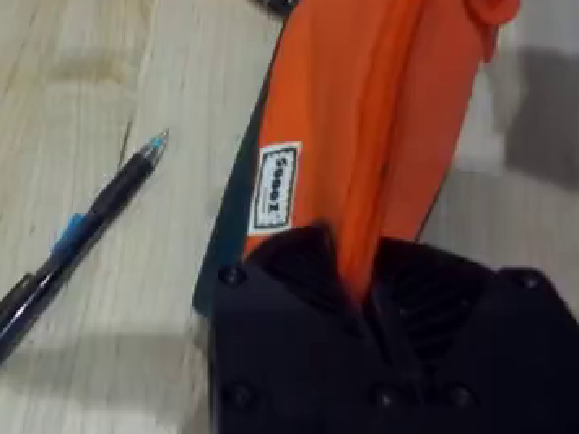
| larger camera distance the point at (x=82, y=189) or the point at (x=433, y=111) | the point at (x=82, y=189) |
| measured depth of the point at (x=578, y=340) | 12.9 cm |
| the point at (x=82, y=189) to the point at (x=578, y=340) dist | 21.1 cm |
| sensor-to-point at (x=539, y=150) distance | 30.2 cm |
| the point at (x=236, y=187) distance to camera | 26.3 cm |
